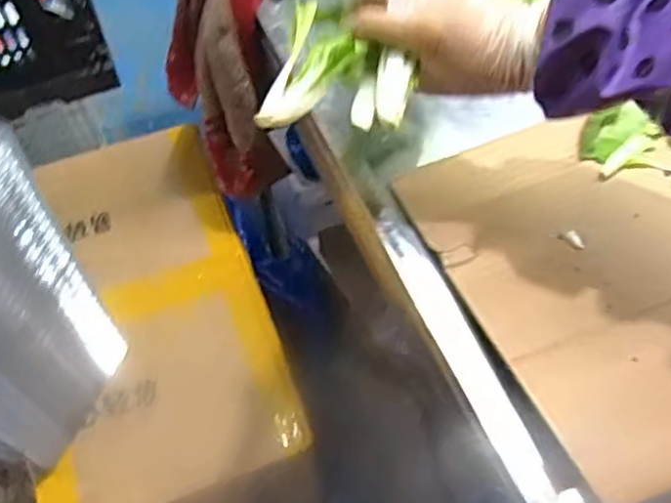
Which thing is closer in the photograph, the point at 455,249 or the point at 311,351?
the point at 455,249

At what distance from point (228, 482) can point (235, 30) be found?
43.9cm

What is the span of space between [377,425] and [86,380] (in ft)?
1.580

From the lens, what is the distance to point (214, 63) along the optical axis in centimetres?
66.9

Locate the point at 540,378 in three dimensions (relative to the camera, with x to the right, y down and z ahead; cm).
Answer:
(13.6, 8.4, 47.0)

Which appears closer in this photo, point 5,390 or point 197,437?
point 5,390

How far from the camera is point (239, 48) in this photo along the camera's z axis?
64.9 centimetres

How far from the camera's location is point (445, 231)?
526mm

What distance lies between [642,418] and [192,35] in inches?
20.67

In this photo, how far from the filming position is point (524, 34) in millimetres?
431

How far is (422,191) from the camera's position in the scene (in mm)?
555

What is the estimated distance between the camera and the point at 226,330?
2.460ft

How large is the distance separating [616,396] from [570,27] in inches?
9.07

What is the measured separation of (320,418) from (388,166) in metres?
0.570

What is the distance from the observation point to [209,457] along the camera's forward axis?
0.692 m

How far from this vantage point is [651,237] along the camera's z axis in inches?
20.90

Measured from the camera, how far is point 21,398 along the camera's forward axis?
0.603 metres

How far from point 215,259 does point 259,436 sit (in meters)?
0.211

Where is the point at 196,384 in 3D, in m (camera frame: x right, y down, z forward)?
(-0.145, 0.138, 0.716)

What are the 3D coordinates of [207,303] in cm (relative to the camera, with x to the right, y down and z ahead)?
(-14.2, 5.7, 76.1)

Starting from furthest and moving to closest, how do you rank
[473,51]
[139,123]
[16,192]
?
[139,123], [16,192], [473,51]

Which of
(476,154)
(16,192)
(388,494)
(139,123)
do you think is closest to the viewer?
(16,192)

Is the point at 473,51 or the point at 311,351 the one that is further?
the point at 311,351
